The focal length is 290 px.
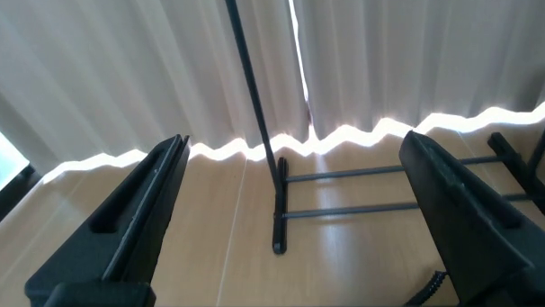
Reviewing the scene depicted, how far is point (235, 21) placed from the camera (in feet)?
2.140

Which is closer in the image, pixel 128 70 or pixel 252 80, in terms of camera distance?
pixel 252 80

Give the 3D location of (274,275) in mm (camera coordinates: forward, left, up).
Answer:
(815, -5, -339)

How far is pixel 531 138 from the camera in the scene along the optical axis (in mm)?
917

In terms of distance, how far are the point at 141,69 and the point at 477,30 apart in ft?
3.567

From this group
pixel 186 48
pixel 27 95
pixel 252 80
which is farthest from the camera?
pixel 27 95

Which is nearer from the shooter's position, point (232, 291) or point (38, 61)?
point (232, 291)

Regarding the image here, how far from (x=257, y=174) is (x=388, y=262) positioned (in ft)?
1.733

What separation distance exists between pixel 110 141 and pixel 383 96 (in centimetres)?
116.4

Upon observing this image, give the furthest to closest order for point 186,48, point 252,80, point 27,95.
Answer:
point 27,95 > point 186,48 > point 252,80

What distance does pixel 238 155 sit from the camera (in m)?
1.195

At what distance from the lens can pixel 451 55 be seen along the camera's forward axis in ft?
3.078

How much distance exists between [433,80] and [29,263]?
1551 millimetres

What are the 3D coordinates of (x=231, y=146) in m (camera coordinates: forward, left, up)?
(1.246, 0.174, 0.031)

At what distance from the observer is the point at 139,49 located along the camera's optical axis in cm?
100.5

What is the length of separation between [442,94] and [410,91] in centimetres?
12.3

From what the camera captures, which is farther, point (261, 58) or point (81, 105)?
point (81, 105)

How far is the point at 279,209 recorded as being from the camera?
939mm

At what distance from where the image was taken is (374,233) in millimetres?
832

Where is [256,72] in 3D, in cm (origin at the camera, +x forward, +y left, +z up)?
(102.5, 5.6, 28.1)

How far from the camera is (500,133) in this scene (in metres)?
0.962

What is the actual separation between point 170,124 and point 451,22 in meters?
1.049

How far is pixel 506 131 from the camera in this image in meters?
0.969
